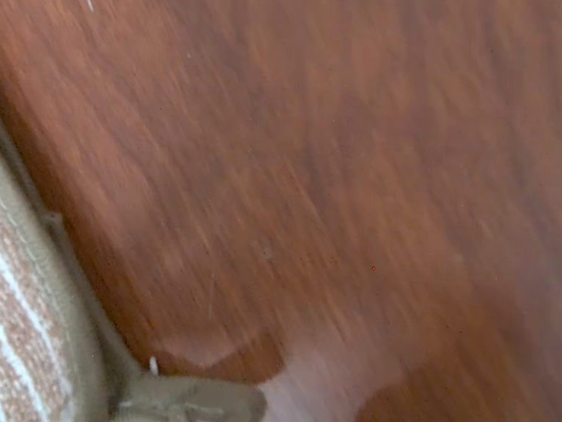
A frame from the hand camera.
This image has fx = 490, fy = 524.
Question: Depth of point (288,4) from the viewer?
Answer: 9.1 centimetres

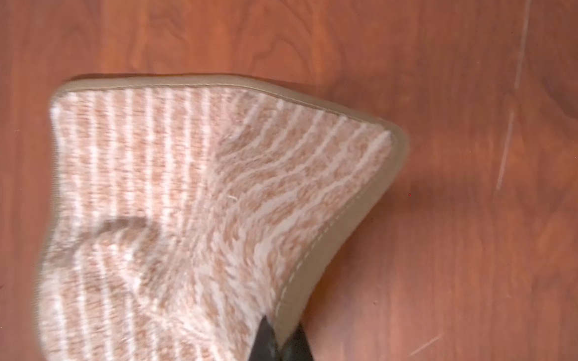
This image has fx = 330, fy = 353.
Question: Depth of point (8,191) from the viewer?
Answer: 24.2 centimetres

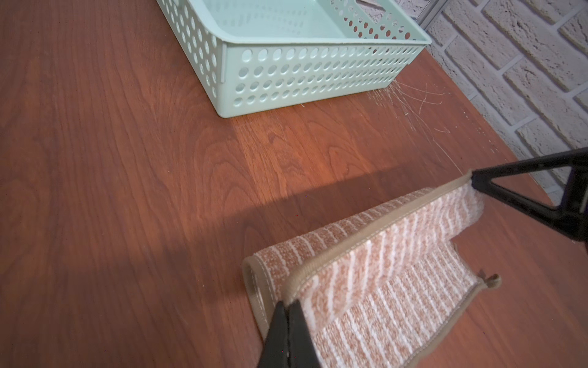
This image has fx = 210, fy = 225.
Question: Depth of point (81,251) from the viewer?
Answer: 13.1 centimetres

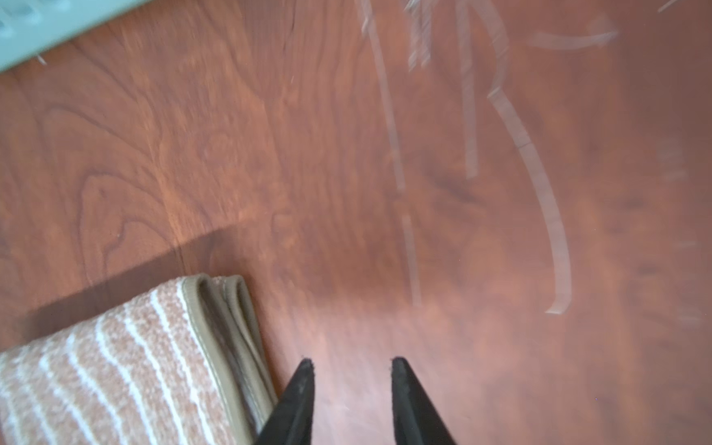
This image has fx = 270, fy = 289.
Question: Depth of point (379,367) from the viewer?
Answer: 14.9 centimetres

